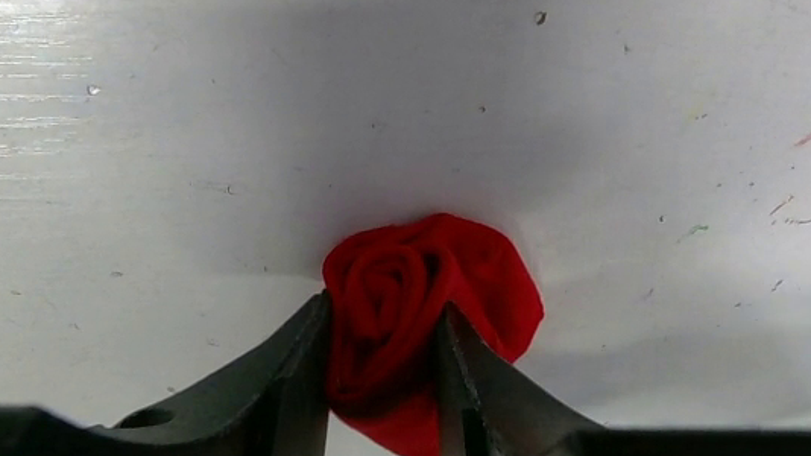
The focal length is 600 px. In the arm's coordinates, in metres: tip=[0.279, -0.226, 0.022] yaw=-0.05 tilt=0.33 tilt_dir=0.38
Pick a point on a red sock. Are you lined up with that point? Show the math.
Red sock: pixel (427, 304)
Where the gripper would land: (385, 310)
Offset right in the picture ≈ 0.008 m
Offset up in the picture ≈ 0.008 m
Picture right, in the arm's axes = (cos(yaw), sin(yaw)) = (cos(-0.05), sin(-0.05)) = (0.999, -0.050)
Picture up, in the arm's axes = (-sin(yaw), cos(yaw)) = (0.050, 0.999)
Move = offset right · picture right + offset up · picture up = 0.008 · (0.999, -0.050) + 0.008 · (0.050, 0.999) = (0.008, 0.008) m
Target = tip + move = (0.279, -0.226) + (0.008, 0.008) = (0.287, -0.218) m
Distance to move = √(0.008² + 0.008²) = 0.011 m
Lined up (within 0.02 m)? 0.011 < 0.02, so yes
